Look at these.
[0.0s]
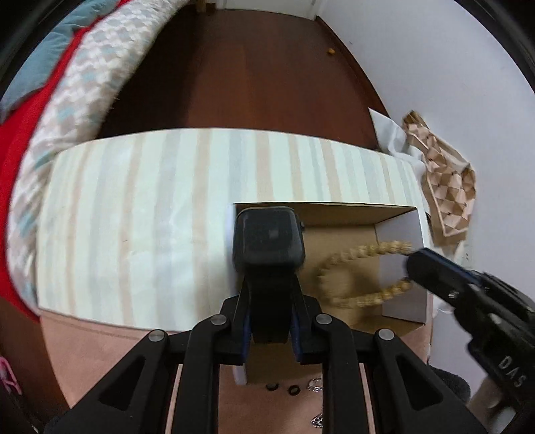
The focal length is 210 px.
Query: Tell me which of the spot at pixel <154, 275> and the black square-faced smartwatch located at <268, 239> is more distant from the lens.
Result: spot at pixel <154, 275>
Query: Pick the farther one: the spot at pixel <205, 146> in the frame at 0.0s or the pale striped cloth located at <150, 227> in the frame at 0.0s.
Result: spot at pixel <205, 146> in the frame at 0.0s
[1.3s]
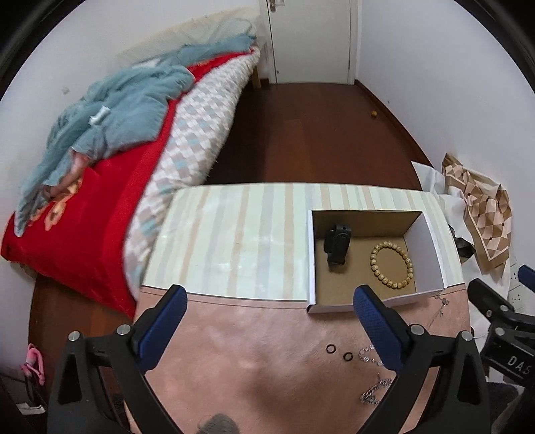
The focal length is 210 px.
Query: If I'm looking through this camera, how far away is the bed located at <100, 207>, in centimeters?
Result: 31.9
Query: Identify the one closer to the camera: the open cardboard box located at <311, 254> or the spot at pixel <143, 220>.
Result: open cardboard box located at <311, 254>
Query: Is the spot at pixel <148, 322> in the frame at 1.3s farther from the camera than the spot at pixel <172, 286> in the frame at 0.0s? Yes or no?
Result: no
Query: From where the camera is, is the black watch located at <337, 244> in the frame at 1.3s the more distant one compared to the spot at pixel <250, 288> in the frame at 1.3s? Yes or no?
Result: no
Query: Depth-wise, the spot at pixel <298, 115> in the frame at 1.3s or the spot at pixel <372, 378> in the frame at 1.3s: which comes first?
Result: spot at pixel <372, 378> in the frame at 1.3s
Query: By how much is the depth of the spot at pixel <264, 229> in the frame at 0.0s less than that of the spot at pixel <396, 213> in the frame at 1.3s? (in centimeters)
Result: 15.3
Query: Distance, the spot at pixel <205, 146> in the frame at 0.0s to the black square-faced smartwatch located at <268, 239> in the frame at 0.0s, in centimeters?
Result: 16.2
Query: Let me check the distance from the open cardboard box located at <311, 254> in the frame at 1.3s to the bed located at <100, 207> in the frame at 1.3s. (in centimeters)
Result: 41.3
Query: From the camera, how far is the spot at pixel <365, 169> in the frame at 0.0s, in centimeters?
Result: 24.3
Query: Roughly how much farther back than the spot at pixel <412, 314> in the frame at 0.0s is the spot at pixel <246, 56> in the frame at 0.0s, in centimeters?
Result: 67.6
